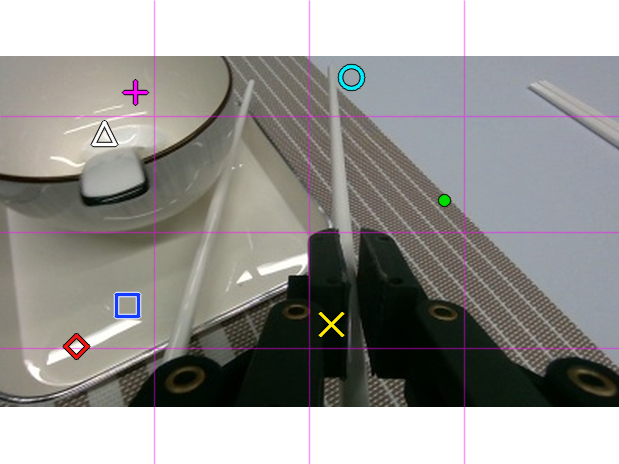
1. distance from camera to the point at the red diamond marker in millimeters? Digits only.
146
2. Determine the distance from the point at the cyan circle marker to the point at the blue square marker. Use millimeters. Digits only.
238
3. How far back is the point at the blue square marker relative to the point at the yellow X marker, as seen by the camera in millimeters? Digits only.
81
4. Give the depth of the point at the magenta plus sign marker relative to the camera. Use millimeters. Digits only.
193
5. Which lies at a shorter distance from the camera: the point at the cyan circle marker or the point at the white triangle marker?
point at the white triangle marker
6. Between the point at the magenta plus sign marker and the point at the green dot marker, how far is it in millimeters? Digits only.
191
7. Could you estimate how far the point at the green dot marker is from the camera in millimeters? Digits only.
208
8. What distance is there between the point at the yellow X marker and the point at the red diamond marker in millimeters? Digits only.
128
